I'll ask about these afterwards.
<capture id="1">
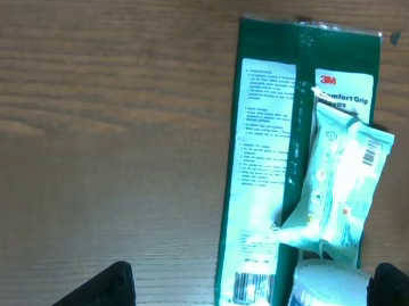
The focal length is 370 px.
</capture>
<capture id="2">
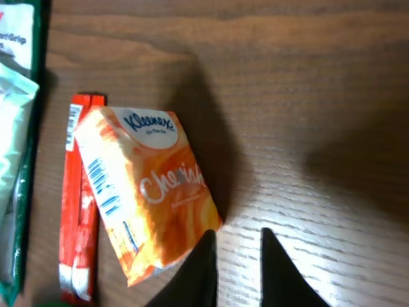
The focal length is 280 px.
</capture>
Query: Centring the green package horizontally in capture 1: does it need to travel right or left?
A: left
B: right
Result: A
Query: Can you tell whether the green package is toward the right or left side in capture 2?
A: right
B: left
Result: B
